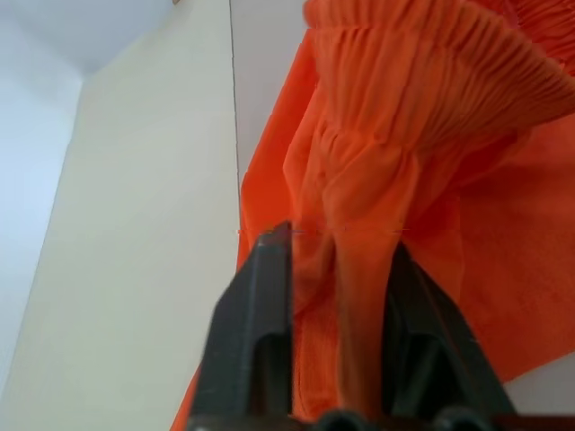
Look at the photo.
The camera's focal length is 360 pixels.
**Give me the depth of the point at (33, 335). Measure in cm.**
44.8 cm.

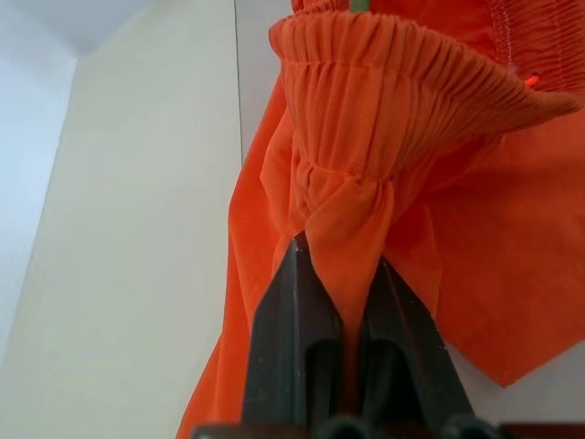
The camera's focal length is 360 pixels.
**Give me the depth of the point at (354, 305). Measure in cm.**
6.2 cm.

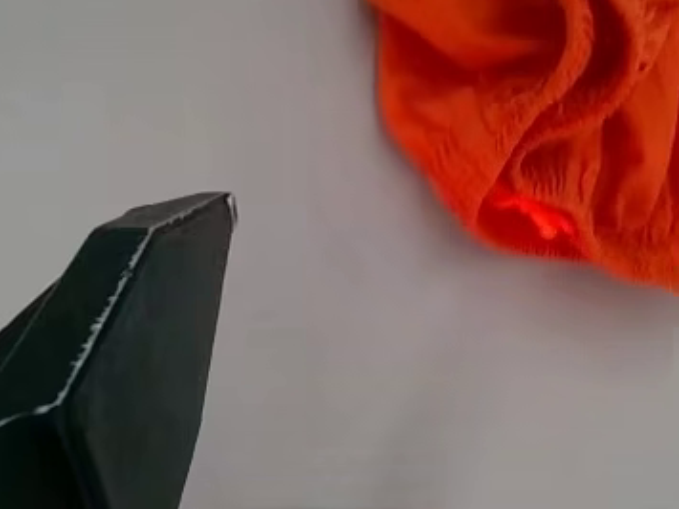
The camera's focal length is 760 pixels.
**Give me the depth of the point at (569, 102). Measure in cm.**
22.0 cm.

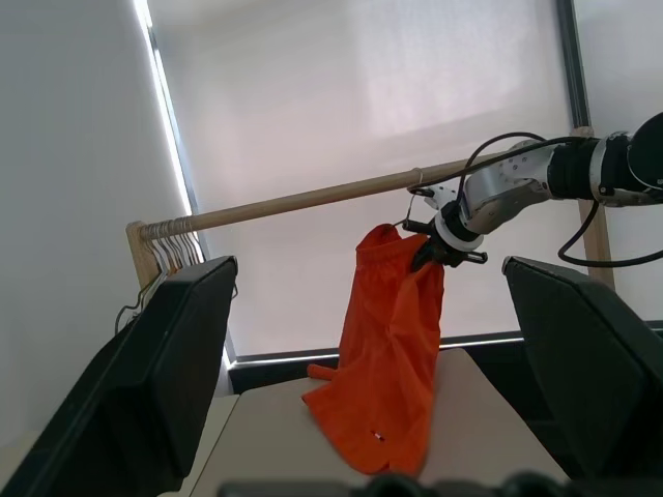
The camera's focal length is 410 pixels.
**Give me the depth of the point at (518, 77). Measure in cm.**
113.2 cm.

